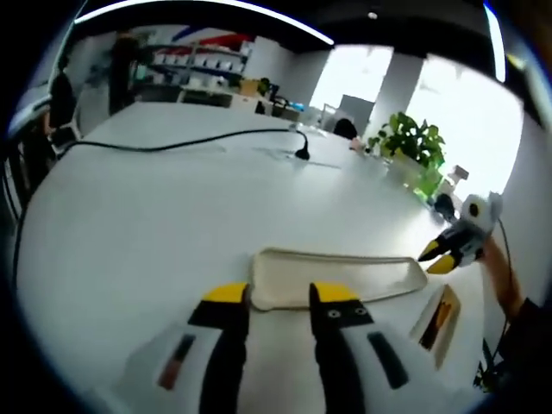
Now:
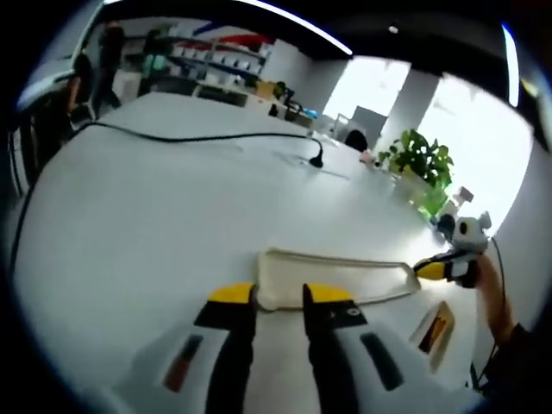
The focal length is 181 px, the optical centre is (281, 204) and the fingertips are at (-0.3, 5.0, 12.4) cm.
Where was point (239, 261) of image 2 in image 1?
[234, 263]
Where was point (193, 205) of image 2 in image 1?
[179, 212]
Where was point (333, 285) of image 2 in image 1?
[340, 284]
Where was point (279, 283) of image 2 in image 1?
[276, 282]
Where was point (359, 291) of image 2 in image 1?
[364, 288]
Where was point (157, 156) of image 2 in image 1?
[144, 166]
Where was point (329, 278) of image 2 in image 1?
[332, 276]
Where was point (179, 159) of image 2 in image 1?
[164, 168]
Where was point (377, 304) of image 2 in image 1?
[382, 302]
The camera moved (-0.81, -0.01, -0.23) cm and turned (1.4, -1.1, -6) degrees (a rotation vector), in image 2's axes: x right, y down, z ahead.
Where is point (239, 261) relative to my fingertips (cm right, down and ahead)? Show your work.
Match in image 1: (234, 263)
Lens distortion: too large to triangulate
Estimated depth: about 13.6 cm
Right of the camera: about -3.3 cm
Down from the camera: about 4.5 cm
Offset = (right, down, depth) - fingertips = (-3.3, 4.5, 13.6) - (-0.3, 5.0, 12.4) = (-3.0, -0.5, 1.2) cm
Between the fingers? maybe
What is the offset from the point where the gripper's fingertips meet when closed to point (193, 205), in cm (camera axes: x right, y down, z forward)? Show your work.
Match in image 1: (179, 212)
Lens distortion: significant, but it mostly cancels in the depth
Without the rotation = (179, 212) rotated by (-1.4, 1.1, 6) degrees = (183, 206)
Parallax in x = 183 - 193 = -10 px
Pixels from centre = 183 - 281 = -98 px
Depth = (focal length * move right - pixels from centre * move ahead) / parallax = (181 * (-0.81) - (-98) * (-0.23)) / (-10) = (-146.61 - 22.54) / (-10) = -169.15 / (-10) = 16.9 cm
Right of the camera: about -8.9 cm
Down from the camera: about 0.1 cm
Offset = (right, down, depth) - fingertips = (-8.9, 0.1, 16.9) - (-0.3, 5.0, 12.4) = (-8.6, -4.9, 4.5) cm
Between the fingers? no
